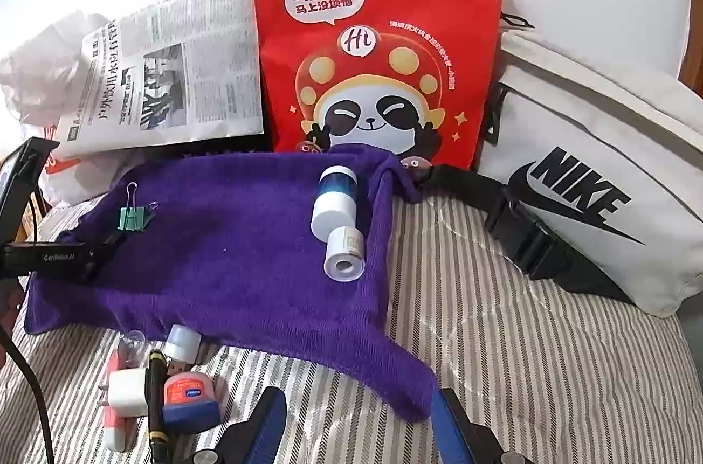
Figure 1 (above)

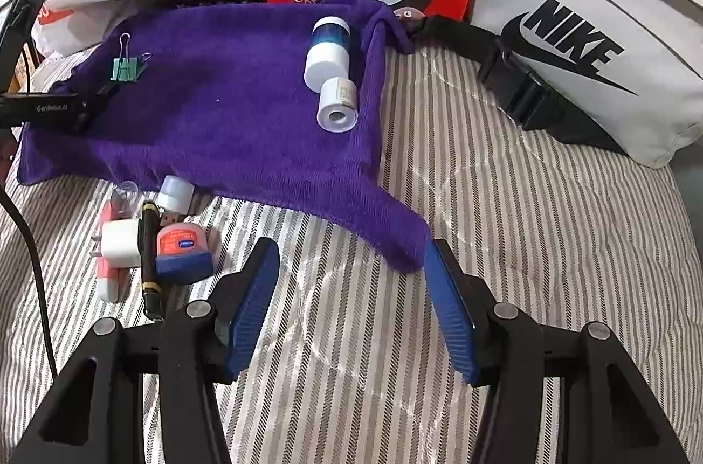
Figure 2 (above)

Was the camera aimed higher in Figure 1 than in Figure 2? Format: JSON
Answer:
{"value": "yes"}
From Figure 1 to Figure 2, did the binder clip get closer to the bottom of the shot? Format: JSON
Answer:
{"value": "no"}
